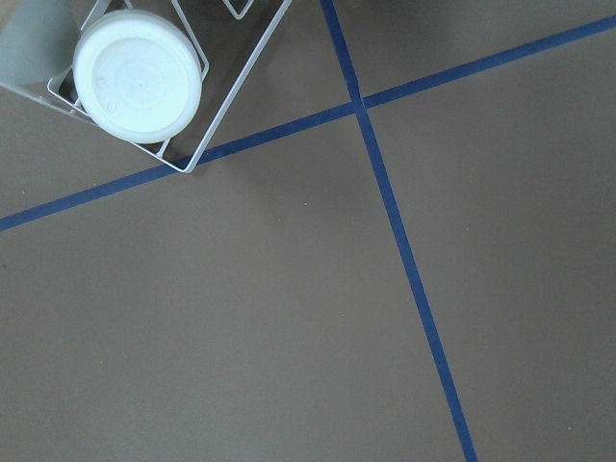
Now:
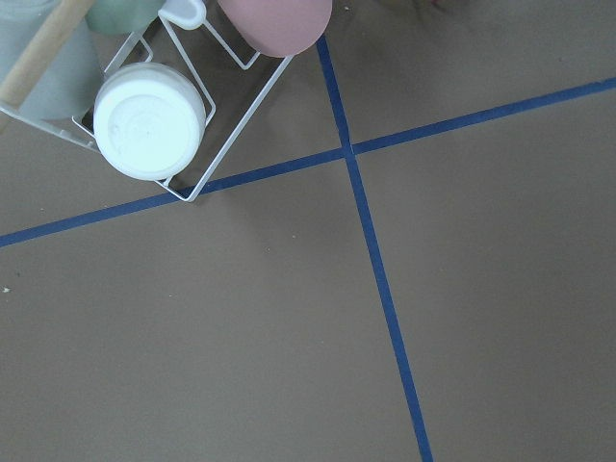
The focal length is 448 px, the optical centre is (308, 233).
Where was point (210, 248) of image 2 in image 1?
[214, 223]
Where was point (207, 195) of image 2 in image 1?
[206, 165]
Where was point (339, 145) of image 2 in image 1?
[348, 99]
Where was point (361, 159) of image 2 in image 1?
[373, 113]
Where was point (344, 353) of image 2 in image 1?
[367, 325]
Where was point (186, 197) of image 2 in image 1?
[183, 168]
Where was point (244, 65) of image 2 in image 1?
[238, 14]
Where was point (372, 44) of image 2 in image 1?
out of view
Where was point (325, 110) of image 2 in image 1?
[330, 61]
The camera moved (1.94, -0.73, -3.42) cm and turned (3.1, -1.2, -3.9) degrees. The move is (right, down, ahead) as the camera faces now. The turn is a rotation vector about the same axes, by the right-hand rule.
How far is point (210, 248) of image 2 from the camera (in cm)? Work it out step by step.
Match in image 1: (214, 223)
Lens distortion: small
Corrected for the turn = (214, 223) rotated by (-3.1, 1.2, 3.9) degrees = (224, 241)
Disparity in x = 224 - 210 = 14 px
Pixels from centre = 224 - 308 = -84 px
Depth = (focal length · move right - pixels from centre · move ahead) / disparity = (448 · 1.94 - (-84) · (-3.42)) / 14 = (869.12 - 287.28) / 14 = 581.84 / 14 = 41.6 cm
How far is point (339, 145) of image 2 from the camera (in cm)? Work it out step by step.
Match in image 1: (348, 99)
Lens distortion: small
Corrected for the turn = (348, 99) rotated by (-3.1, 1.2, 3.9) degrees = (365, 128)
Disparity in x = 365 - 339 = 26 px
Pixels from centre = 365 - 308 = 57 px
Depth = (focal length · move right - pixels from centre · move ahead) / disparity = (448 · 1.94 - 57 · (-3.42)) / 26 = (869.12 - (-194.94)) / 26 = 1064.06 / 26 = 40.9 cm
